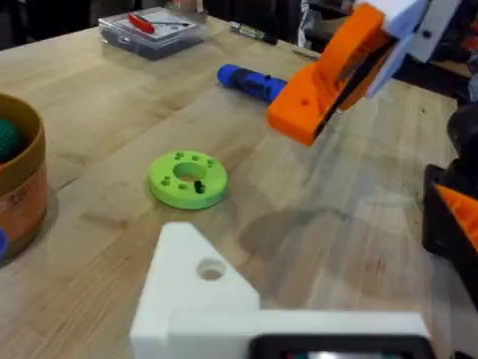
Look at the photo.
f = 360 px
What's the camera depth reading for the light green disc @ (187, 175) in mm?
Answer: 436 mm
How far should the jaws open to grab the light green disc @ (187, 175) in mm?
Answer: 87 mm
